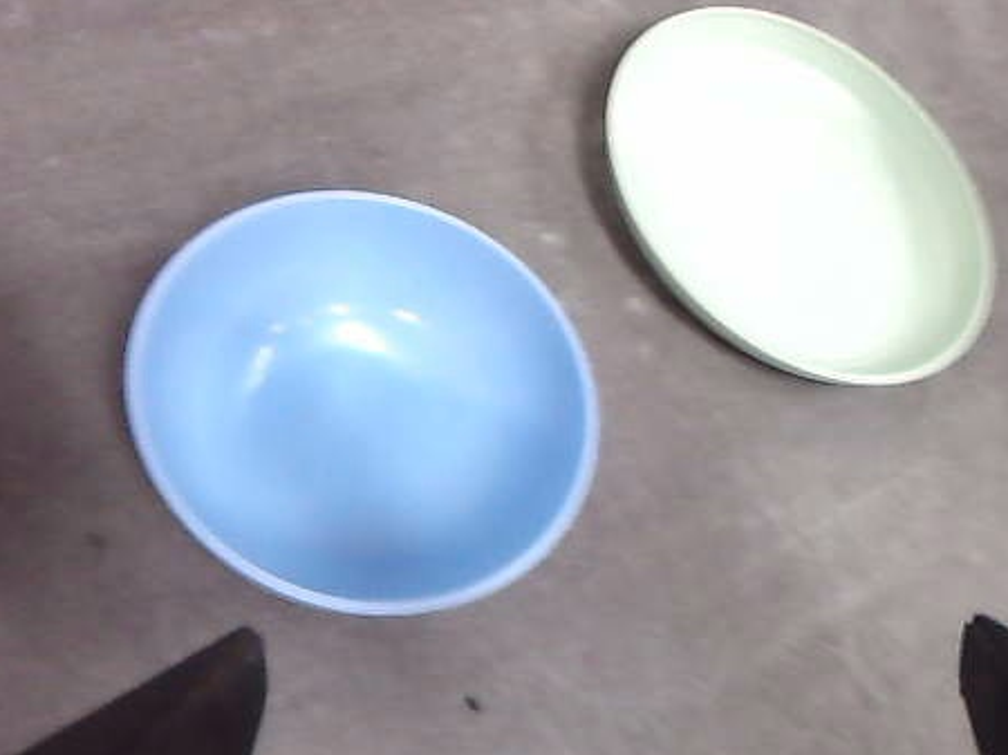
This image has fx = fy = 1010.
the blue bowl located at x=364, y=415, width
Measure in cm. approx. 13.7cm
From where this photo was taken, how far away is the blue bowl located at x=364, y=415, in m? approx. 0.348m
